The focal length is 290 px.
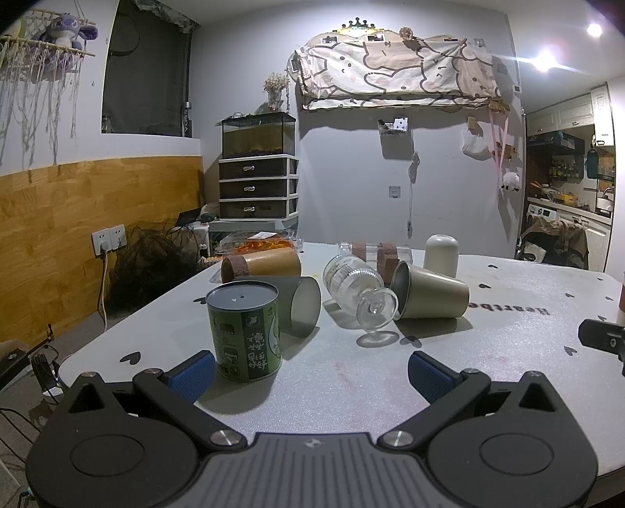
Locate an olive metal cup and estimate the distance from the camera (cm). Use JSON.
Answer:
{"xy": [430, 290], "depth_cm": 36.3}

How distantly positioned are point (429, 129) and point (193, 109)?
4.141ft

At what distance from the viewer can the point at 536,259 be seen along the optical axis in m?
1.115

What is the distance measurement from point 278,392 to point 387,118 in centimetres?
129.8

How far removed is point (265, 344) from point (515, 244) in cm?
142.2

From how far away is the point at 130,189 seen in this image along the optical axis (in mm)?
978

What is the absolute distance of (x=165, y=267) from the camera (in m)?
0.938

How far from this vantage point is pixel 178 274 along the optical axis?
97.5cm

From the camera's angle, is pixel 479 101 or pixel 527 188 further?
pixel 527 188

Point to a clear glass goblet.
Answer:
[357,288]

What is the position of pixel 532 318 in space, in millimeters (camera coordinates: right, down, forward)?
(366, 57, 380)

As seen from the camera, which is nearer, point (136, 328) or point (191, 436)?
point (191, 436)

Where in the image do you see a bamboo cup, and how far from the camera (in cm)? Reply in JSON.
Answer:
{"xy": [260, 265], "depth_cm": 45.5}

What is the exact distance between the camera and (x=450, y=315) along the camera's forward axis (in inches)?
15.17

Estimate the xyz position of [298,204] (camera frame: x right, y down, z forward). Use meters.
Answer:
(-0.068, -0.392, 1.406)

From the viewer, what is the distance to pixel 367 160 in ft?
4.125

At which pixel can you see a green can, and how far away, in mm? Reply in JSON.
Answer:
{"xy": [244, 331], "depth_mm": 262}

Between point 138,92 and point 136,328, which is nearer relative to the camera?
point 136,328

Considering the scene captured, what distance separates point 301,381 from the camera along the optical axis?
28.5cm

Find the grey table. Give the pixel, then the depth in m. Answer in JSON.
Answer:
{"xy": [351, 374], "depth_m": 0.295}

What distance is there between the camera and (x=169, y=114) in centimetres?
120.0

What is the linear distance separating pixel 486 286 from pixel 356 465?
0.583 m

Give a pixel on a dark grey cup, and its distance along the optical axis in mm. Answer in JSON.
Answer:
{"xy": [301, 306], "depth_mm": 358}
